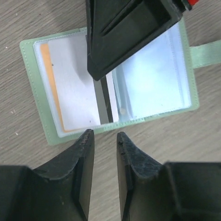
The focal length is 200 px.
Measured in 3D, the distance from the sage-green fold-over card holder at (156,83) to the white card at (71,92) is 8.6 cm.
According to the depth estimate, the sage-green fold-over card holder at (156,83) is 20.1 cm from the camera.
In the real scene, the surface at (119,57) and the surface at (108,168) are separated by 12.1 cm, point to point.
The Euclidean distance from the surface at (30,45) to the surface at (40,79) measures 3.4 cm.
